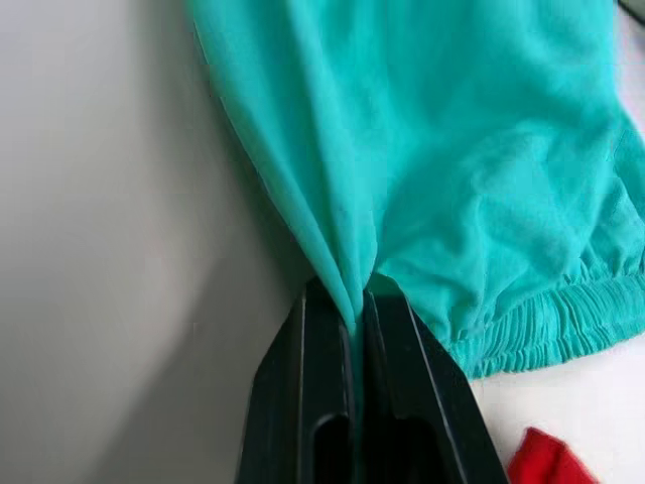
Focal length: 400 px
Estimate the distance between the camera and the spot at (x=136, y=153). I need it in millimetres.
Answer:
85
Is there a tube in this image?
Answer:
Nope.
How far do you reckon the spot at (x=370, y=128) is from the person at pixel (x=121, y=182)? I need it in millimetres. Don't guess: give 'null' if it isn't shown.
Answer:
null
